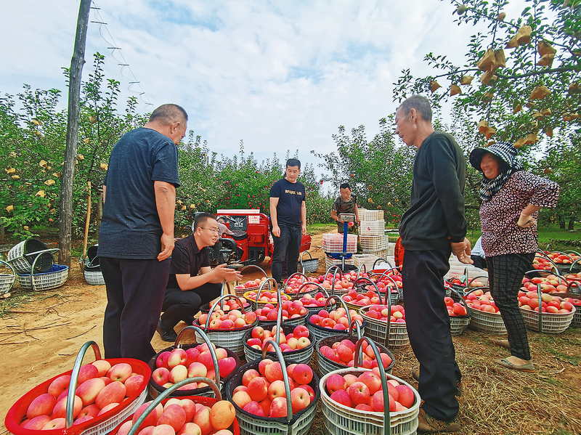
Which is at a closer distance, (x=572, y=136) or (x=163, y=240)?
(x=163, y=240)

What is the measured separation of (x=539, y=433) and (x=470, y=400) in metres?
0.41

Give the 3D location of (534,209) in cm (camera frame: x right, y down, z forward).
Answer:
(222, -7, 248)

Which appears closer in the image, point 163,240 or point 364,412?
point 364,412

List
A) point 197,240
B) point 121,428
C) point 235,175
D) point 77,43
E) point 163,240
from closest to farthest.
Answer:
point 121,428
point 163,240
point 197,240
point 77,43
point 235,175

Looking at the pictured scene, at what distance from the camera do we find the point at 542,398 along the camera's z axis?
2.21m

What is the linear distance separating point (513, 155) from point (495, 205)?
0.51 metres

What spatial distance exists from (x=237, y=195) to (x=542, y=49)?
36.5ft

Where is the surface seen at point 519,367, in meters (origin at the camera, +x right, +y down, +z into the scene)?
(2.16, 1.42, 2.57)

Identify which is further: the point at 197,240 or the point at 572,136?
the point at 572,136

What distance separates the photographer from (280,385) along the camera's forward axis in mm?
1734

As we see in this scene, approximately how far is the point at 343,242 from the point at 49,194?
6759 millimetres

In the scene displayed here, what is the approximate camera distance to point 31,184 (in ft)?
22.9

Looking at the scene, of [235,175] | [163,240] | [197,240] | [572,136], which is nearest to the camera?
[163,240]

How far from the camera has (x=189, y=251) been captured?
3180 mm

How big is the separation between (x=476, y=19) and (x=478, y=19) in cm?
2

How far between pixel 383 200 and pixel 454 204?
8623 mm

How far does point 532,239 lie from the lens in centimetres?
257

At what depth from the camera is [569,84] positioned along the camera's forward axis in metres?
4.03

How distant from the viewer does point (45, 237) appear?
10.2 meters

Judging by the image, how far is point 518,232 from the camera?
2.58 metres

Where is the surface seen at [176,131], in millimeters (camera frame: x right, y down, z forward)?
(-1035, -775, 2471)

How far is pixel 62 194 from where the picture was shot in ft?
19.7
